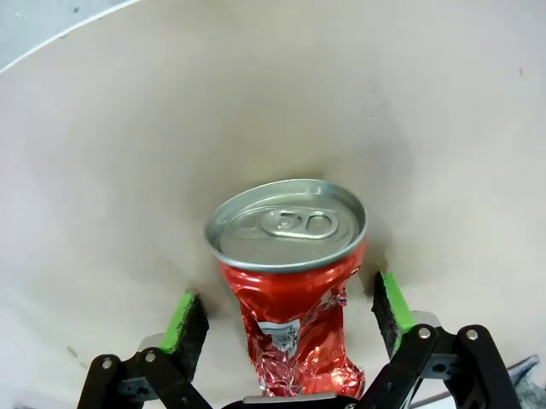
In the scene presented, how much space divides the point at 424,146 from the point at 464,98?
0.092ft

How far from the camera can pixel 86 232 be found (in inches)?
4.94

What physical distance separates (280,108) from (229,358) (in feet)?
0.45

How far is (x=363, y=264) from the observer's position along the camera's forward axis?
0.453 feet

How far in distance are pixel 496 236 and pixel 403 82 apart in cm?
10.0

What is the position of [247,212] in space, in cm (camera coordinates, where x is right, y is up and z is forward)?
(-0.9, -0.1, 11.4)

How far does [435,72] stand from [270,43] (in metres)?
0.06

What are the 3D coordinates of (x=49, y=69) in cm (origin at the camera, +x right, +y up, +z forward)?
(-9.1, 5.7, 9.3)

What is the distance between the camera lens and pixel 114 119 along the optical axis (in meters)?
0.10

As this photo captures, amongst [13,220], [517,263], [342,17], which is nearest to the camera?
[342,17]

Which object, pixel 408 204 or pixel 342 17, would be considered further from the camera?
pixel 408 204

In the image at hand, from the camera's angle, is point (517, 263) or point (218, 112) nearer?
point (218, 112)

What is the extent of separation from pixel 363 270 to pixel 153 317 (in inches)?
4.33

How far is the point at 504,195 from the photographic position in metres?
0.12

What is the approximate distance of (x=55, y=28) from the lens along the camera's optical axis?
0.09 meters

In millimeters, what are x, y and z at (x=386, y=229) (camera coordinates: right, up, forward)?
(50, -9, 130)

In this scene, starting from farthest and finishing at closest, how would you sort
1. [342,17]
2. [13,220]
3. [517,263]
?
[517,263]
[13,220]
[342,17]

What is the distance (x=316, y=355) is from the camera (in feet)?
0.40

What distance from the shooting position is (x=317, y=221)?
106 millimetres

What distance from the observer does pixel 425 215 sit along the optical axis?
128 mm

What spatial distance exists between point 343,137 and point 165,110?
6.7 centimetres

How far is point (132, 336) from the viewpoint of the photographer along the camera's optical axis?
0.15 m
